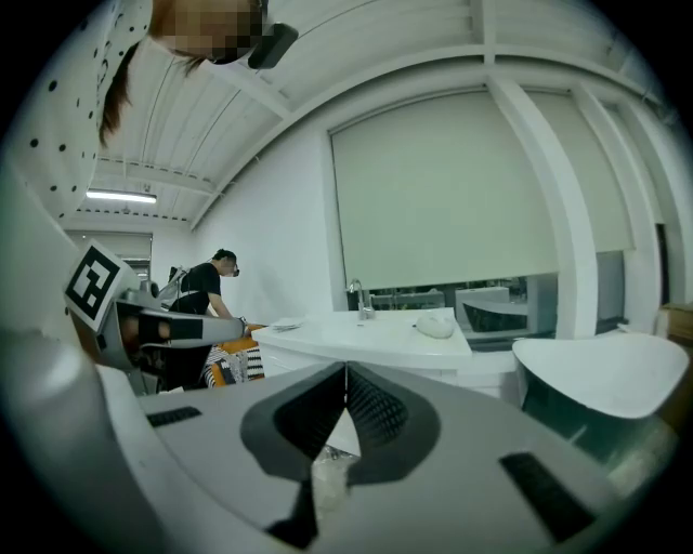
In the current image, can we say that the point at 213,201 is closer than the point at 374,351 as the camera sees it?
No

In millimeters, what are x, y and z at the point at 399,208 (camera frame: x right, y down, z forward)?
(306, -403, 925)

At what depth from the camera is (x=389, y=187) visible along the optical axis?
3.054 ft

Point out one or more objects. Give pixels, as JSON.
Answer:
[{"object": "white tub", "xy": [601, 374]}]

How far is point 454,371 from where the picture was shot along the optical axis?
299mm

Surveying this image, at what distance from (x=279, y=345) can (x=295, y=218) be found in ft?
2.778

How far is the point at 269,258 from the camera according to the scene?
122.2 cm

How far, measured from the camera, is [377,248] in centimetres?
101.2

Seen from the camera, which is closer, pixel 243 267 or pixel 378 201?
pixel 378 201

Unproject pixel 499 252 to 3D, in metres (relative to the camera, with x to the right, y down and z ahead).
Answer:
(0.841, -0.123, 0.711)

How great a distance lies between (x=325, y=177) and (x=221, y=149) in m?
1.367

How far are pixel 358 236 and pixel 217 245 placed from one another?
174.2 cm

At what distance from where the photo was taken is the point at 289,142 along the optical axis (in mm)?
1023

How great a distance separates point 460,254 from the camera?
2.658 feet

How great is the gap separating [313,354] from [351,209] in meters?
0.916

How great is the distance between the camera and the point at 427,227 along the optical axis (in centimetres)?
87.1

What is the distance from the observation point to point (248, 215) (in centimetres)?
128.9

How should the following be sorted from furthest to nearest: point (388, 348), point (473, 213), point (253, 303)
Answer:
point (253, 303) > point (473, 213) > point (388, 348)
